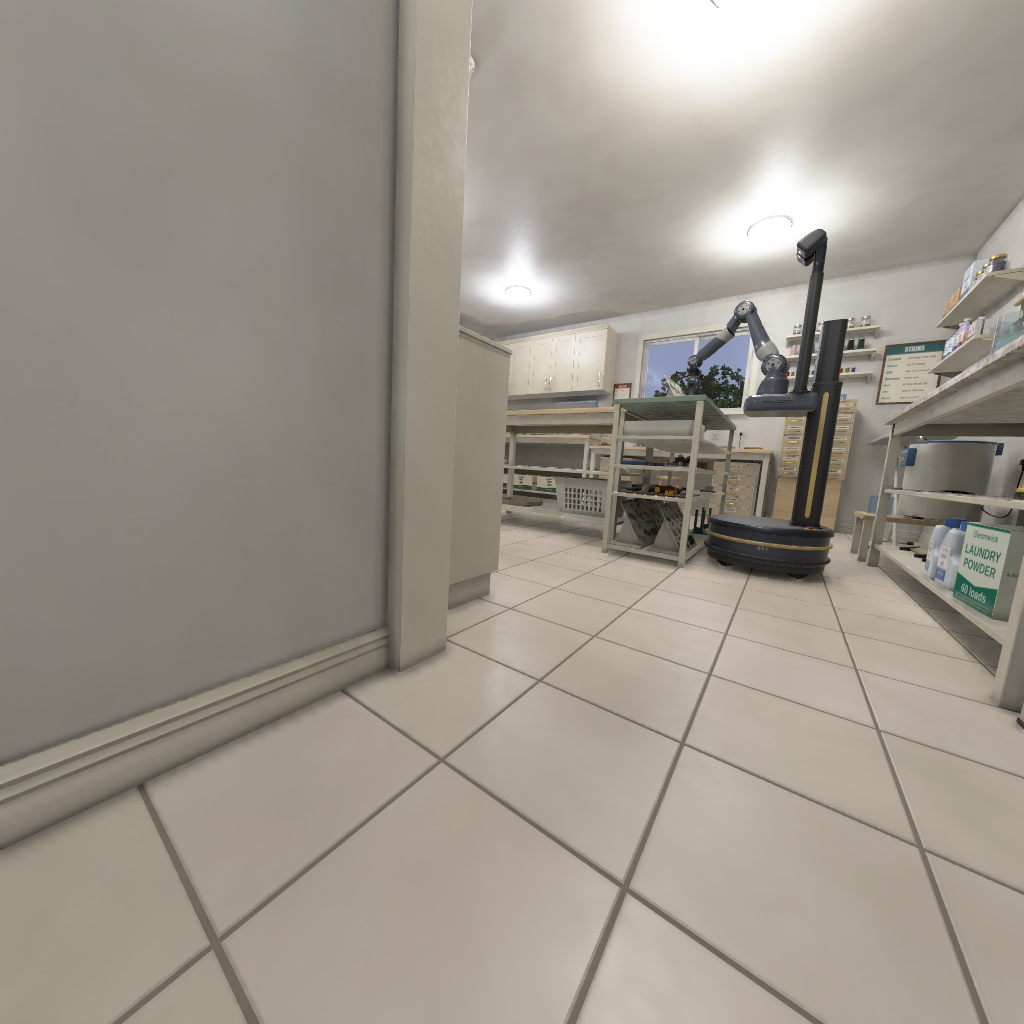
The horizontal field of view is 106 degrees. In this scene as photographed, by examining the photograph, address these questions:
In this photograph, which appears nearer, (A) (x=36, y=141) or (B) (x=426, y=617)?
(A) (x=36, y=141)

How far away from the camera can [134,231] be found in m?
0.488

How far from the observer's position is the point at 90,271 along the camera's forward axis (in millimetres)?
463

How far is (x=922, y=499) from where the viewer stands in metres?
2.301

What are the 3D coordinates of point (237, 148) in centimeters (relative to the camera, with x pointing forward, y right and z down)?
(56.2, -40.3, -53.4)

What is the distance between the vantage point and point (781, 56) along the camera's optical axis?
178.2 cm

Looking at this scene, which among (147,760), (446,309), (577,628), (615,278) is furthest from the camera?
(615,278)

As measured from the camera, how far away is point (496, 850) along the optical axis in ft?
1.594

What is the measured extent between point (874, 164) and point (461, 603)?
11.753 ft

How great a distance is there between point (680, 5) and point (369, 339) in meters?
2.212

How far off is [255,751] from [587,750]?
0.551 m

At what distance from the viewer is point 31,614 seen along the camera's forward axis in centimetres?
45.8

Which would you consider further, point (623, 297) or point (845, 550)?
point (623, 297)

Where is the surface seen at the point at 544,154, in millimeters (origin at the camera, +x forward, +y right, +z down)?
(2425, 206, -2266)

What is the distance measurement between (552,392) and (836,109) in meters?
3.399

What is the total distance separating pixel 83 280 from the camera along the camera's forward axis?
18.09 inches

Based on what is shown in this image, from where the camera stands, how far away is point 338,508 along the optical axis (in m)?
0.758

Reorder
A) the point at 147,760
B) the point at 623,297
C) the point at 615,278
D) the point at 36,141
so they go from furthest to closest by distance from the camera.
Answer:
1. the point at 623,297
2. the point at 615,278
3. the point at 147,760
4. the point at 36,141

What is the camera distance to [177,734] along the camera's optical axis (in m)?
0.580

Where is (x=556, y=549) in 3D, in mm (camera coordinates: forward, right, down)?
(2265, 263, 222)

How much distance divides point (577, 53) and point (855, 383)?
11.846 ft

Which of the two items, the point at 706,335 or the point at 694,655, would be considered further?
the point at 706,335

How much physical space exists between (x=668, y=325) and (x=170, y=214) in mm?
5028
